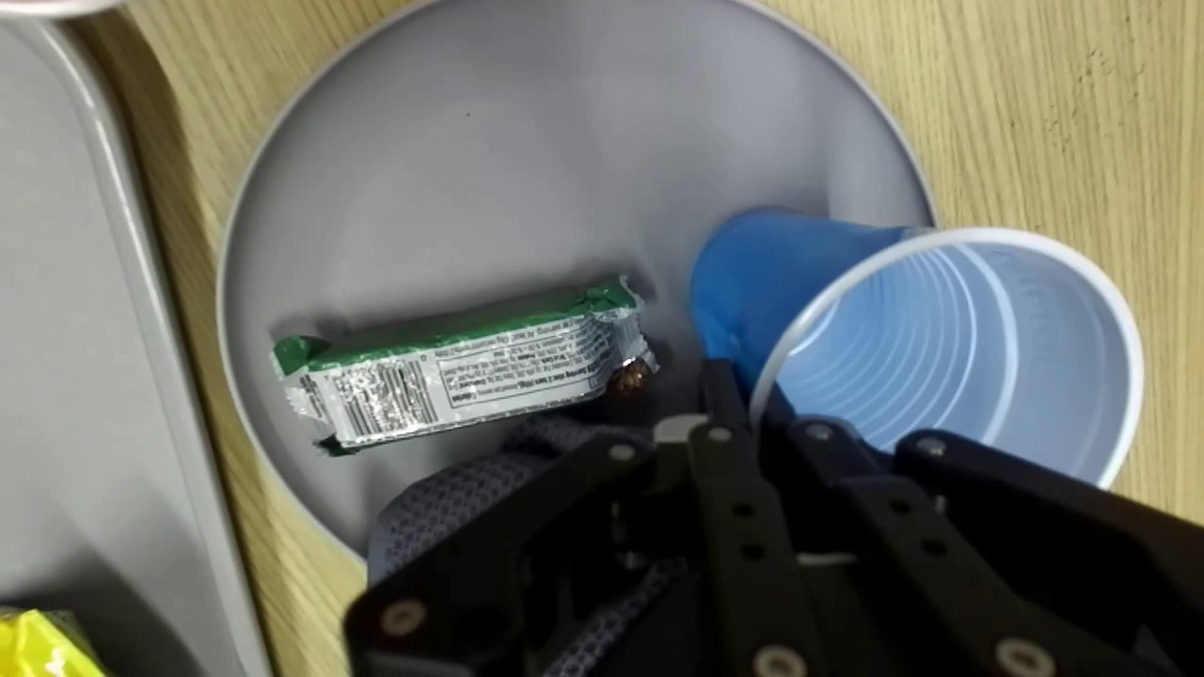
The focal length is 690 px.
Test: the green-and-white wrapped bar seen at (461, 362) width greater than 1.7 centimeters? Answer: Yes.
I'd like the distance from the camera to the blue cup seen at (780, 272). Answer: 17.0 centimeters.
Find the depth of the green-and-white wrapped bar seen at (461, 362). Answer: 24.0 centimeters.
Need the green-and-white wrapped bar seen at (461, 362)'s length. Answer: 13.2 centimeters.
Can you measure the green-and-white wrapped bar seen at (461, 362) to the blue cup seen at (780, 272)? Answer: 12.0 centimeters.
